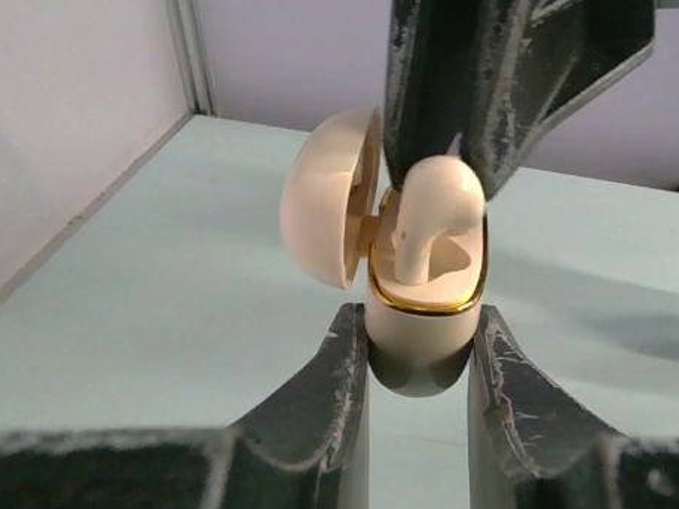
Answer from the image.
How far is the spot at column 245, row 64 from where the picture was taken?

36.9 in.

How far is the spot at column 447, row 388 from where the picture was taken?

3.7 in.

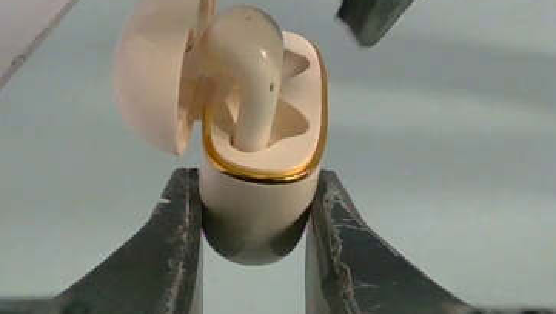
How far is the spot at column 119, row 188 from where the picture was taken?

21.0 in.

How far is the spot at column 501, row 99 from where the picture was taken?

20.8 in.

